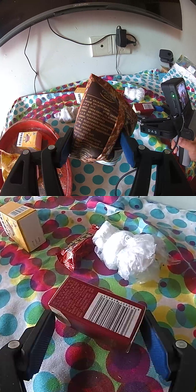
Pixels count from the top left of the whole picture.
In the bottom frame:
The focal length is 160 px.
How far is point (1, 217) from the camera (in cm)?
20.1
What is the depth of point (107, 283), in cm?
15.9
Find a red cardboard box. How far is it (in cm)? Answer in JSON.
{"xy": [97, 310], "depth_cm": 10.2}
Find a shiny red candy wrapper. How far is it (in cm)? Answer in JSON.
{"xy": [75, 249], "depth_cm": 16.8}
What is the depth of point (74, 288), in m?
0.112
